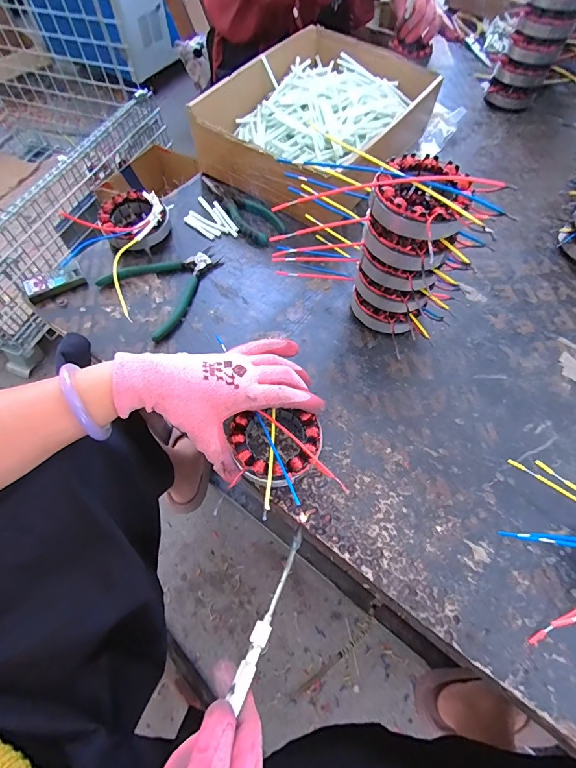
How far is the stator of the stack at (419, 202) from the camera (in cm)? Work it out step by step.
Endpoints: (370, 201), (466, 202)
Actual size ≈ 8.5 cm
Size in pixels = √((466 − 370)² + (202 − 201)²) = 96 px
Focal length ≈ 380 px
Distance = focal length × actual size ÷ size in pixels = 380 × 8.5 ÷ 96 = 33.6 cm
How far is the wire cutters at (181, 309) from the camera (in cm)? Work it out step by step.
Endpoints: (96, 284), (221, 262)
Actual size ≈ 15.8 cm
Size in pixels = √((221 − 96)² + (284 − 262)²) = 127 px
Distance = focal length × actual size ÷ size in pixels = 380 × 15.8 ÷ 127 = 47.3 cm
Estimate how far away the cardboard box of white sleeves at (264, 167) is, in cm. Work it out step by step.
Endpoints: (201, 172), (439, 73)
Actual size ≈ 39.6 cm
Size in pixels = √((439 − 201)² + (172 − 73)²) = 258 px
Distance = focal length × actual size ÷ size in pixels = 380 × 39.6 ÷ 258 = 58.3 cm
